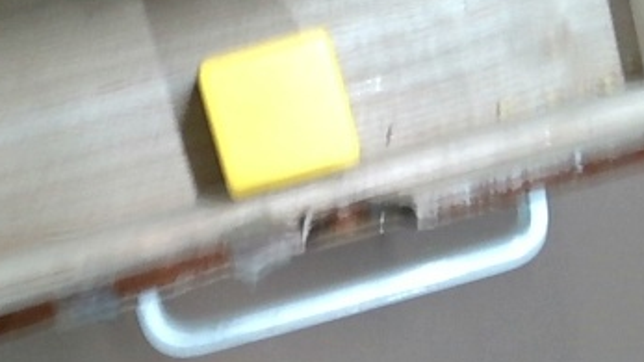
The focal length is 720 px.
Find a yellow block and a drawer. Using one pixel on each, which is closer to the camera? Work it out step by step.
Yellow block: pixel (275, 99), depth ≈ 25.6 cm
Drawer: pixel (531, 15), depth ≈ 30.7 cm
Comparison: 25.6 < 30.7
Answer: yellow block
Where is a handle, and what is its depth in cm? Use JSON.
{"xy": [487, 258], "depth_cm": 28.4}
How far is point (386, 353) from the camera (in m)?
0.443
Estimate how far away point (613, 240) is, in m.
0.449
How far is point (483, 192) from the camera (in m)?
0.245
